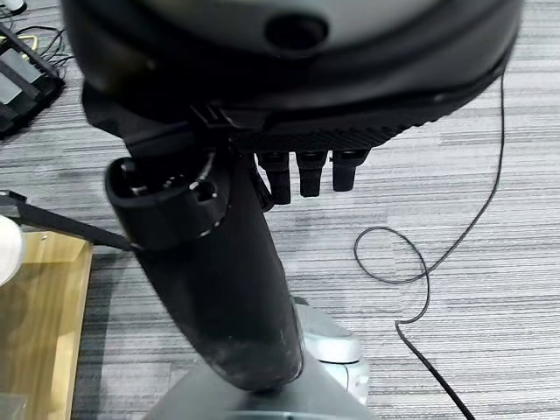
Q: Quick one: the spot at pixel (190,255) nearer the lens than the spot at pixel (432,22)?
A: nope
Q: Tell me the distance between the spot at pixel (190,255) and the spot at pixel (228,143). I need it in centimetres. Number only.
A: 3.1
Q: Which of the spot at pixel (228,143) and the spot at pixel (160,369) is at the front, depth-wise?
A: spot at pixel (228,143)
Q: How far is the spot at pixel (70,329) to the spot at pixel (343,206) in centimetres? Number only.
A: 53.0
